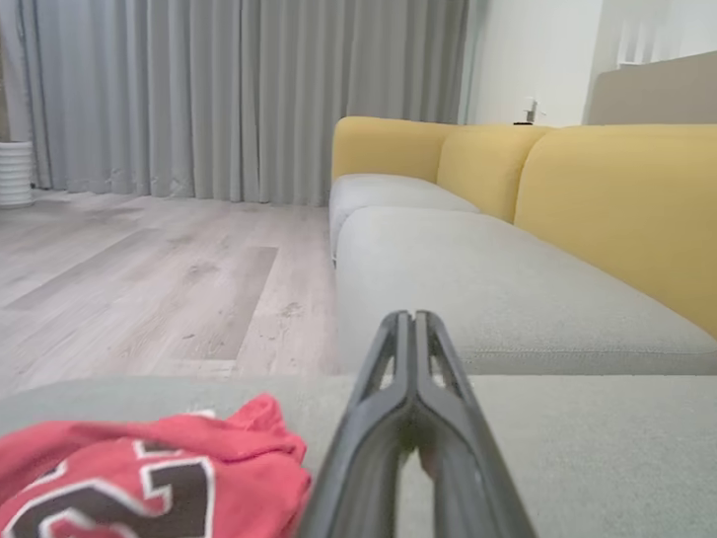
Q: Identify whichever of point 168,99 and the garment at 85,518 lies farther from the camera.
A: point 168,99
